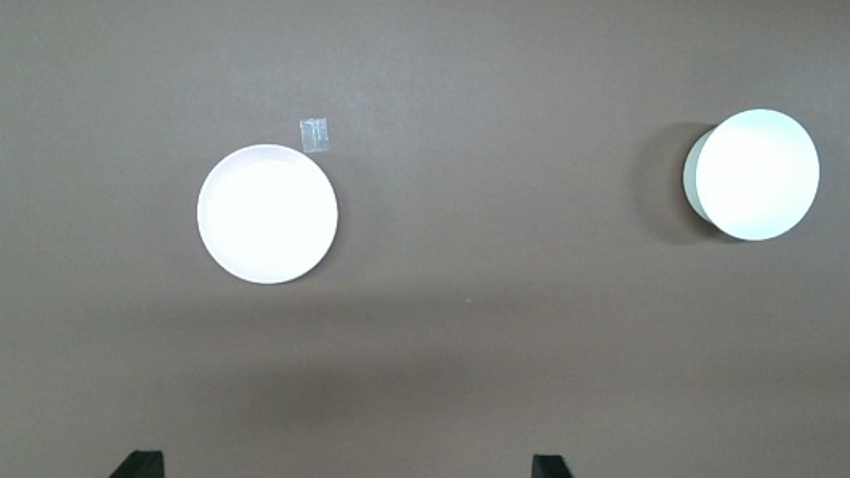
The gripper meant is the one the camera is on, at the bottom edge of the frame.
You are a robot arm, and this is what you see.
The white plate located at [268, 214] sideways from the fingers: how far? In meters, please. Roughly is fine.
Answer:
Maybe 0.10 meters to the left.
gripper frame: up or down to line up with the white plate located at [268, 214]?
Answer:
To aim directly at the white plate located at [268, 214], the end effector must shift, in its own frame, up.
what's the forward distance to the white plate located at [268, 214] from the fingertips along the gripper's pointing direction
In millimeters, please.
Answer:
The white plate located at [268, 214] is 408 millimeters ahead.
